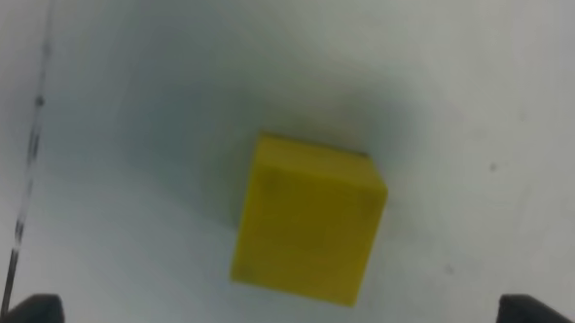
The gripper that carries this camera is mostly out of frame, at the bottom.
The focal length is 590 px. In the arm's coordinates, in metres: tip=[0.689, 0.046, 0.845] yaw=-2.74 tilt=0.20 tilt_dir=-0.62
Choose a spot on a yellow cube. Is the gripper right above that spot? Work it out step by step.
Yellow cube: pixel (308, 221)
Spot straight below the gripper: (293, 262)
Offset right in the image ≈ 0.004 m
Offset up in the image ≈ 0.011 m
Image right, in the arm's axes = (cos(yaw), sin(yaw)) = (cos(-2.74), sin(-2.74)) = (-0.920, -0.391)
Image up, in the arm's axes = (-sin(yaw), cos(yaw)) = (0.391, -0.920)
Move = offset right * image right + offset up * image up = 0.004 * (-0.920, -0.391) + 0.011 * (0.391, -0.920) = (0.001, -0.012) m
Target = tip + move = (0.689, 0.046) + (0.001, -0.012) = (0.690, 0.034) m
Length of the move = sqrt(0.001^2 + (-0.012)^2) = 0.012 m
Lined up (within 0.02 m)? 0.012 < 0.02, so yes
